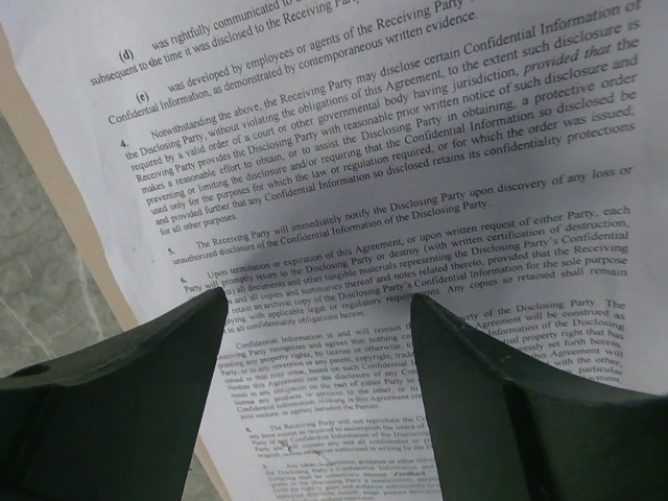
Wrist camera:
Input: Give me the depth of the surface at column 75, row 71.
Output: 13.7 centimeters
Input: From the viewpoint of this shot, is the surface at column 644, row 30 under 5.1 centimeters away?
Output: no
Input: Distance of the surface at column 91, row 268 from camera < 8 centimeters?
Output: no
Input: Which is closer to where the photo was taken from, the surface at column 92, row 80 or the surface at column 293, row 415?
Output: the surface at column 92, row 80
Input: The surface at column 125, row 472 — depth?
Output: 8.1 centimeters
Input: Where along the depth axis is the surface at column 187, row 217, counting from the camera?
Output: 15.4 centimeters
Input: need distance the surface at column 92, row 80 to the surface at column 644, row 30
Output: 16.9 centimeters
